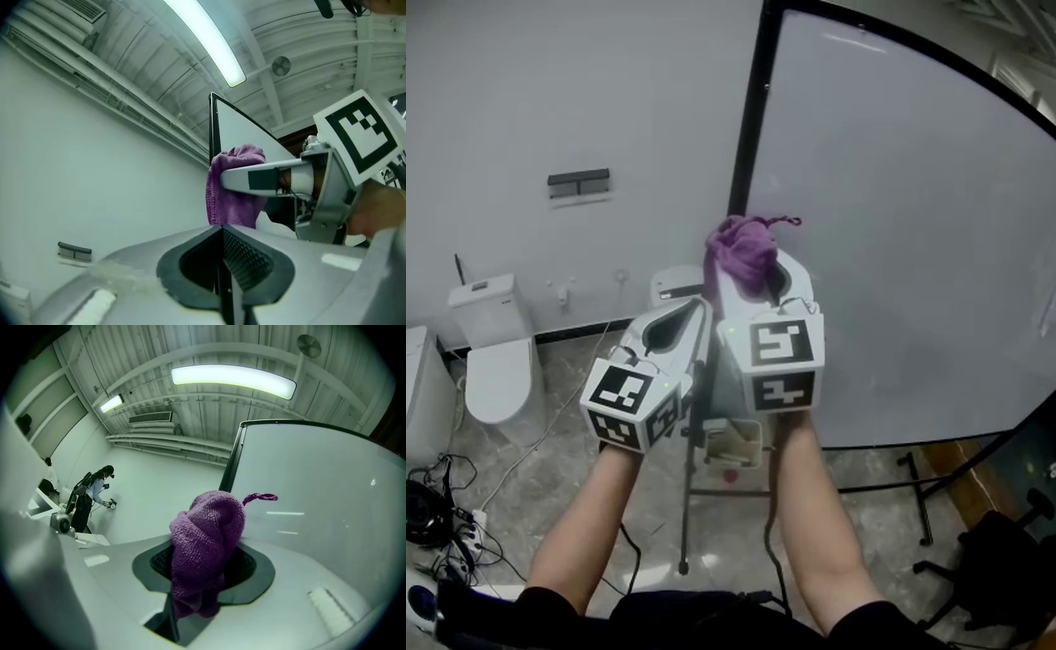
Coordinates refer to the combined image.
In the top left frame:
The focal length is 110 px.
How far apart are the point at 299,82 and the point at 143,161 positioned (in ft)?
7.72

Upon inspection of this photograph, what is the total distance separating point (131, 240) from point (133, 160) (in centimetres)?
86.5

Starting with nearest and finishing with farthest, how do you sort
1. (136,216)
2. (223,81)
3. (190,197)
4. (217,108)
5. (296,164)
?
1. (296,164)
2. (217,108)
3. (136,216)
4. (223,81)
5. (190,197)

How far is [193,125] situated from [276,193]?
1.93 metres

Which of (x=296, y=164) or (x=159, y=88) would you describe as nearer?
(x=296, y=164)

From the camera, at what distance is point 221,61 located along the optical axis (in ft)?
2.64

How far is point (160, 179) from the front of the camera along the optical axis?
1.50 m

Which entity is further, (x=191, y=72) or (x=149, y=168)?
(x=149, y=168)

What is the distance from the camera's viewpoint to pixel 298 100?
1277 mm

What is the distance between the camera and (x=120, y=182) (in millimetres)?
1095

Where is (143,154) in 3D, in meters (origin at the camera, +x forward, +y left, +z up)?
(1.448, 0.786, 0.112)

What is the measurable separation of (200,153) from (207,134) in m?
0.40

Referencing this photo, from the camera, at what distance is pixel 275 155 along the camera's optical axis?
1.219ft

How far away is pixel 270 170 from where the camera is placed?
9.5cm

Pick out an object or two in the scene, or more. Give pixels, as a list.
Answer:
- cloth (234, 209)

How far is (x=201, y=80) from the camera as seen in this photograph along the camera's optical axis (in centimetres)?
126.1

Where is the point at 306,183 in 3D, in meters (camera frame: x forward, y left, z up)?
(0.077, -0.091, -0.018)

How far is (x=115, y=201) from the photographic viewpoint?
3.220ft
